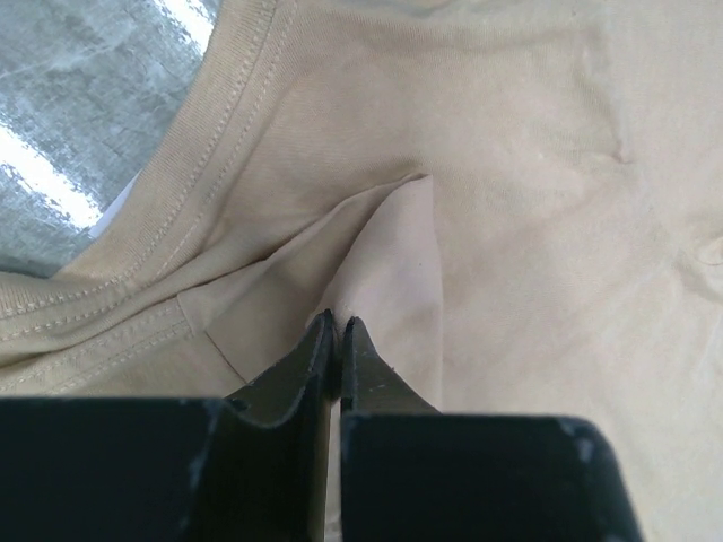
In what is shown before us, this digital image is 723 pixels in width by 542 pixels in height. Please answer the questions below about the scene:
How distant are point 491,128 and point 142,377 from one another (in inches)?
6.90

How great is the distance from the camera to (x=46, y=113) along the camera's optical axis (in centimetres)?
13.5

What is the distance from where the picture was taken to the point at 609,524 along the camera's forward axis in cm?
2.8

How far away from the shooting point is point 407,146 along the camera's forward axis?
0.584 feet

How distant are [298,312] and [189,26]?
0.109 meters

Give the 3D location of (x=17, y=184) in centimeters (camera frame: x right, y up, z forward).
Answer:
(-10.9, 2.8, 13.9)

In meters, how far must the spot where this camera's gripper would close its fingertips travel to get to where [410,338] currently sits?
0.062

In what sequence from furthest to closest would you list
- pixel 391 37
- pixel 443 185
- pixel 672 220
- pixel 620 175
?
pixel 672 220 → pixel 620 175 → pixel 443 185 → pixel 391 37

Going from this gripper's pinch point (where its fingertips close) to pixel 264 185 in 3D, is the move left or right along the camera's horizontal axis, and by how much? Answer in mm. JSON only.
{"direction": "left", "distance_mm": 29}

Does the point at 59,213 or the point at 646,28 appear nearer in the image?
the point at 59,213

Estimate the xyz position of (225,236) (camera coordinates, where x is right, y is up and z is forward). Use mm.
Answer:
(-50, 14, 164)

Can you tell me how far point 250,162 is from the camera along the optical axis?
0.525 feet

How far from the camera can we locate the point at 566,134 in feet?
0.664

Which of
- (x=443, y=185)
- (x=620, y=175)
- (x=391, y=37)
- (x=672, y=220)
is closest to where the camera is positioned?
(x=391, y=37)

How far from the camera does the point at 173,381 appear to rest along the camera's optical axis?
17.6 cm

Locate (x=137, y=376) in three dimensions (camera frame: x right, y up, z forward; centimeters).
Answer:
(-8.6, -4.0, 17.0)

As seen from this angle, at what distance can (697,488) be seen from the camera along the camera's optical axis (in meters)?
0.363

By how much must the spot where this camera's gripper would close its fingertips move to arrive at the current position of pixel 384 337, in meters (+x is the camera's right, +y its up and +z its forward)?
(0.017, -0.010, 0.045)

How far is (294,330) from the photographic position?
18.6cm

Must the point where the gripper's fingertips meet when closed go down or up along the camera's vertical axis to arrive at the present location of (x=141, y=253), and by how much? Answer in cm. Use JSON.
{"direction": "up", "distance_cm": 2.5}

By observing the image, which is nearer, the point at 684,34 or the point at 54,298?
the point at 54,298

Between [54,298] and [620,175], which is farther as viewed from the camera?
[620,175]

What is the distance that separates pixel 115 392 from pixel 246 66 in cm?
13.0

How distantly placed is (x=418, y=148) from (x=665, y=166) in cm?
14.7

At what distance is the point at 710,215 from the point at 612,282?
0.248 feet

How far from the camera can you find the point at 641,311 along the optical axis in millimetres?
262

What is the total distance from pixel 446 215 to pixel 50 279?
0.154 meters
